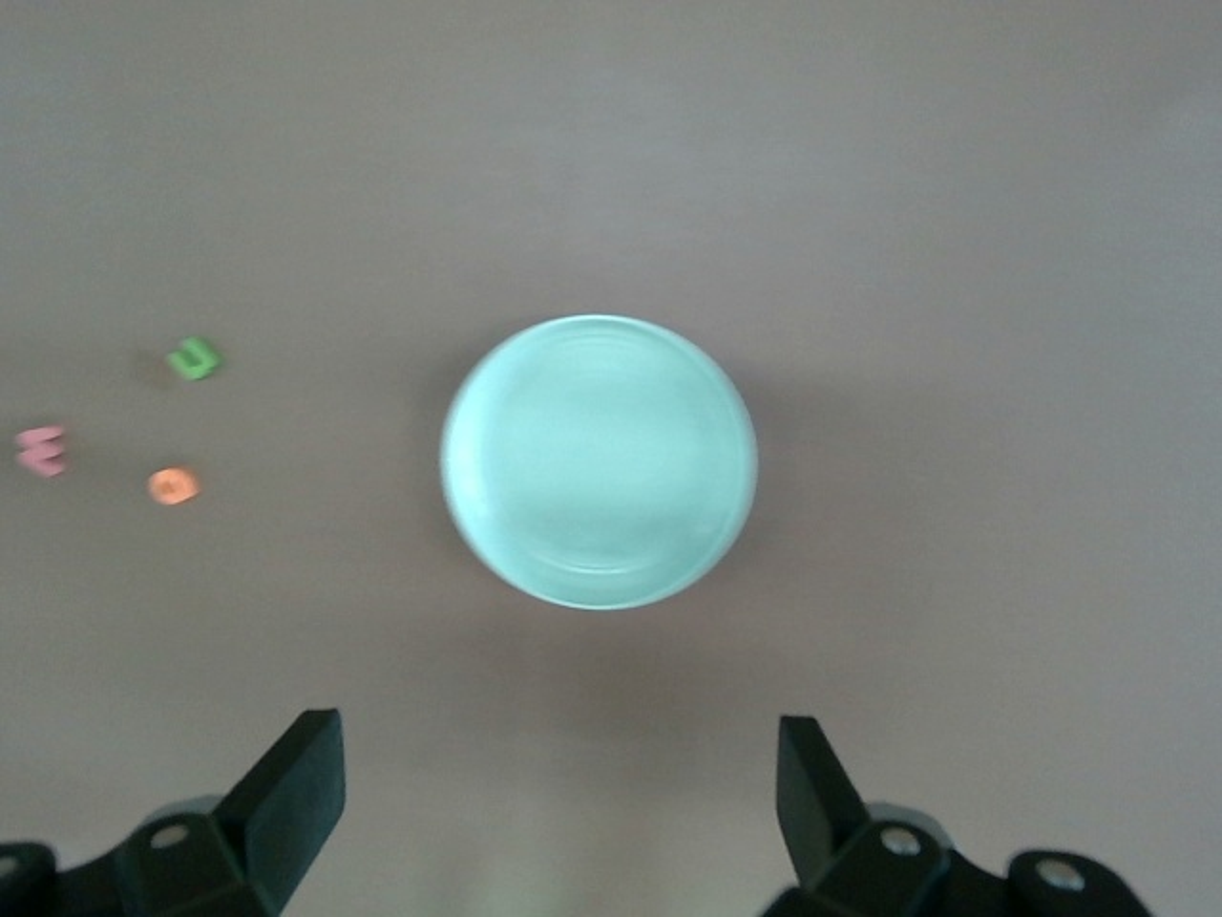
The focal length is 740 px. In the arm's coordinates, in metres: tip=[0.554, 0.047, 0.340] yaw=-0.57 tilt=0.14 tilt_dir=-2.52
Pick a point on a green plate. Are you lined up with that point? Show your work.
Green plate: at (598, 459)
Spot straight below the gripper: (620, 428)
Gap right in the picture ≈ -0.015 m
Gap up in the picture ≈ -0.021 m
Picture right, in the arm's axes = (cos(yaw), sin(yaw)) = (cos(-0.57), sin(-0.57)) = (0.842, -0.540)
Picture up, in the arm's axes = (-sin(yaw), cos(yaw)) = (0.540, 0.842)
Move = gap right × picture right + gap up × picture up = -0.015 × (0.842, -0.540) + (-0.021) × (0.540, 0.842) = (-0.024, -0.010) m
Goal = tip + move = (0.554, 0.047) + (-0.024, -0.010) = (0.530, 0.037) m
Length of the move = √((-0.024)² + (-0.010)²) = 0.026 m
Lined up (within 0.02 m)? 0.026 ≥ 0.02, so no
